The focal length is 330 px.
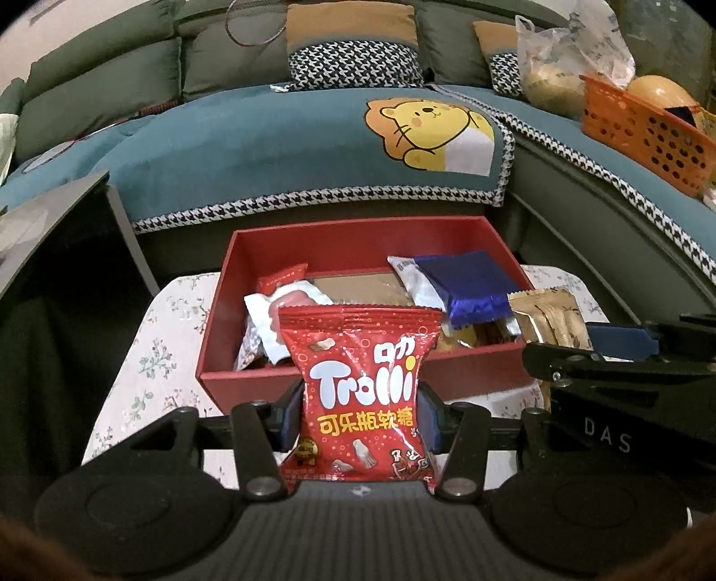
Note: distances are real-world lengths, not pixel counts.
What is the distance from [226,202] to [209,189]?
0.037 meters

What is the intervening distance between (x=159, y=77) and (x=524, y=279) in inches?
47.58

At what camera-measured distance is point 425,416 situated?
126 mm

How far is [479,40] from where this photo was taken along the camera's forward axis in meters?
0.718

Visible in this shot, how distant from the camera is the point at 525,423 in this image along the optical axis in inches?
3.38

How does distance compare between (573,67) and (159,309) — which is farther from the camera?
(573,67)

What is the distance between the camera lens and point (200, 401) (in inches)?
10.71

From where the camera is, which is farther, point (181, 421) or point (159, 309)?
point (159, 309)

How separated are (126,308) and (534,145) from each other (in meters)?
0.782

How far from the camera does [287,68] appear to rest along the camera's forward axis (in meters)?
0.765

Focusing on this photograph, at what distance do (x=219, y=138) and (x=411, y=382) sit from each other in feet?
1.576

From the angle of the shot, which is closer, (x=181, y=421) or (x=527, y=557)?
(x=527, y=557)

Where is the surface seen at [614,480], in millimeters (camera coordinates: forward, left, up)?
(49, -54, -37)

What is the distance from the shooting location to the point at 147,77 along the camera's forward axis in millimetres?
735

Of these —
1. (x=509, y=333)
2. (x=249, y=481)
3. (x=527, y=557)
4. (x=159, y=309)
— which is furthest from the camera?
(x=159, y=309)

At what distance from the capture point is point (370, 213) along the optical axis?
0.561 metres

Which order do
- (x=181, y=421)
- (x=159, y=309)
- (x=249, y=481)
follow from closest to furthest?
(x=249, y=481), (x=181, y=421), (x=159, y=309)

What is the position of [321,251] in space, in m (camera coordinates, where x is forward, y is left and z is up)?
(0.366, 0.044, 0.065)

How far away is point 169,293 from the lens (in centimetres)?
36.8

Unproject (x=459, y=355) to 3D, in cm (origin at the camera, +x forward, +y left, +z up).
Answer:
(22.6, -6.9, -3.2)

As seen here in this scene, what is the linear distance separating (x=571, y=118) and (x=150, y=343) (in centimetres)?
91.6

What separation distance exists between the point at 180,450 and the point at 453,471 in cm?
6.5

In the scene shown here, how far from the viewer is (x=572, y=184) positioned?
16.67 inches
